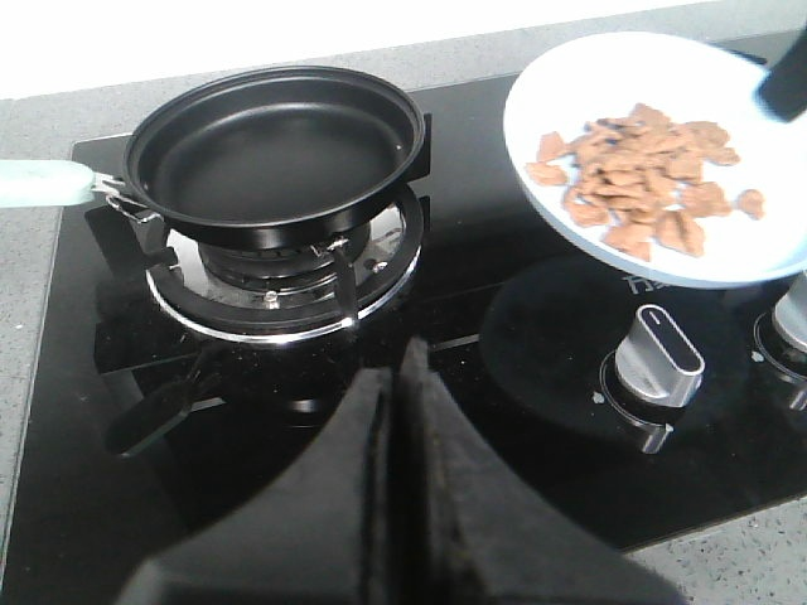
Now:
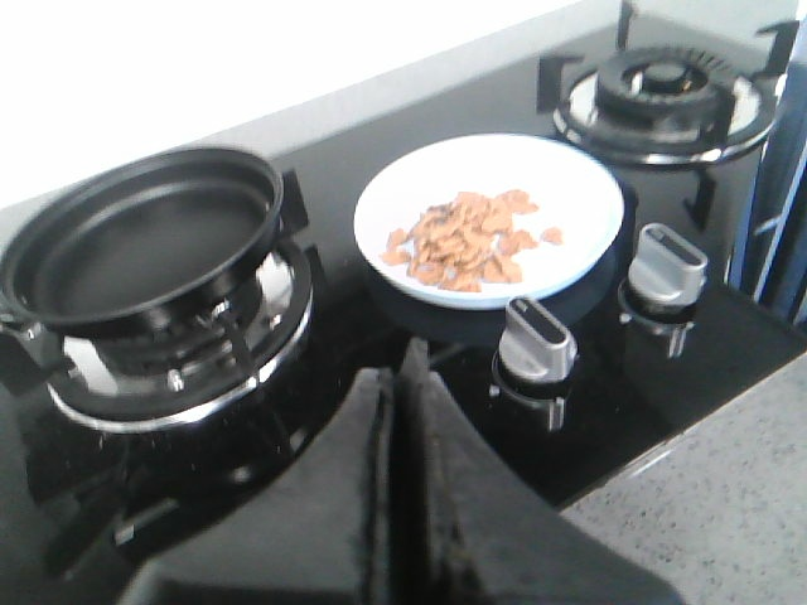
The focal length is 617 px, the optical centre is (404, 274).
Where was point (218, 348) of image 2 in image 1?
[321, 278]
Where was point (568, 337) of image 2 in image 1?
[702, 366]
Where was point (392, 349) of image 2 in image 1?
[494, 326]
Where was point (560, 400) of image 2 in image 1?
[669, 427]
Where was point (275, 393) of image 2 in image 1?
[366, 340]
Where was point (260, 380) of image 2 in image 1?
[356, 322]
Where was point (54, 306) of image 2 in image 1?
[172, 200]
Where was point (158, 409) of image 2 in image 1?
[249, 325]
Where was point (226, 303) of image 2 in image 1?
[344, 240]
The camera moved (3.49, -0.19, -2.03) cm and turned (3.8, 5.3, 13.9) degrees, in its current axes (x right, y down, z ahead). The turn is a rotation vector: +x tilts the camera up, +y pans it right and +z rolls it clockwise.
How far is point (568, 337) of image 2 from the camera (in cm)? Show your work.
In image 1: (702, 366)
Lens distortion: small
Without the rotation = (702, 366) rotated by (-3.8, -5.3, -13.9) degrees = (655, 338)
Shift in x = 655 − 568 = 87 px
Pixels from centre = 655 − 404 = 251 px
Depth = (focal length × move right − pixels from centre × move ahead) / shift = (617 × 3.49 − 251 × (-2.03)) / 87 = (2153.33 − (-509.53)) / 87 = 2662.86 / 87 = 30.6 cm
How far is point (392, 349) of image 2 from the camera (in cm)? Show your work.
In image 1: (494, 326)
Lens distortion: small
Without the rotation = (494, 326) rotated by (-3.8, -5.3, -13.9) degrees = (452, 350)
Shift in x = 452 − 392 = 60 px
Pixels from centre = 452 − 404 = 48 px
Depth = (focal length × move right − pixels from centre × move ahead) / shift = (617 × 3.49 − 48 × (-2.03)) / 60 = (2153.33 − (-97.44)) / 60 = 2250.77 / 60 = 37.5 cm
